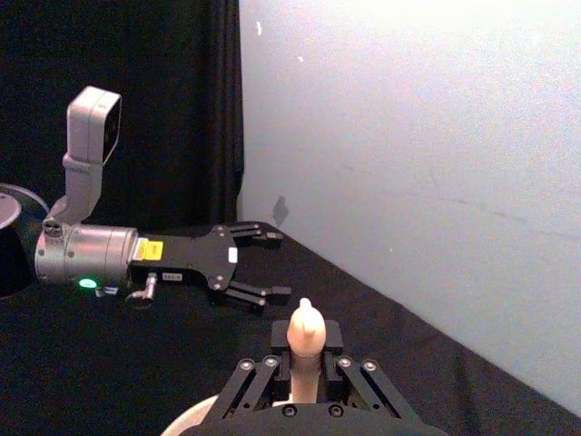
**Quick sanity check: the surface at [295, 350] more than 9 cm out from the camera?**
Yes.

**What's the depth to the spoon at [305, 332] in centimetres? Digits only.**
13.9

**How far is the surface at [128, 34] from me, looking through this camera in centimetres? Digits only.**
81.5

